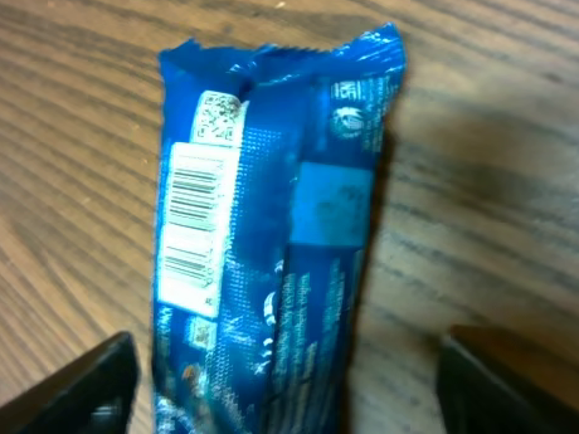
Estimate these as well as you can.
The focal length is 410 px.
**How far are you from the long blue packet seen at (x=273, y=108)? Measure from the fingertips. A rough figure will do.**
6 cm, roughly.

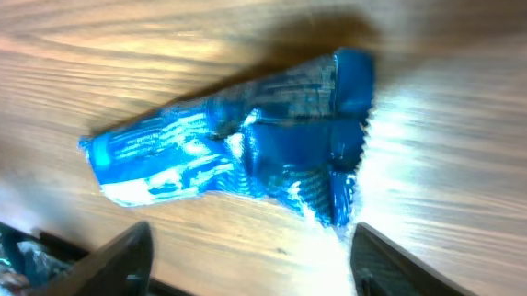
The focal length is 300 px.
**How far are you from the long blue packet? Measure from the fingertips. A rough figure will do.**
3 cm, roughly.

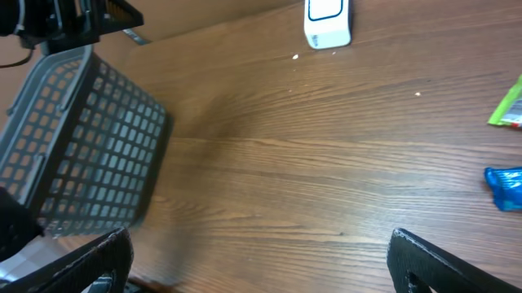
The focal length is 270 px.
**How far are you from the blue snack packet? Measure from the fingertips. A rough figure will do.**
39 cm, roughly.

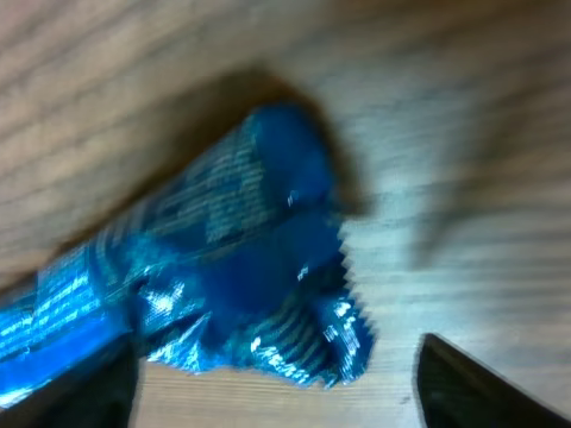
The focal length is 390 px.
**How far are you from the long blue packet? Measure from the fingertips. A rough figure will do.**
3 cm, roughly.

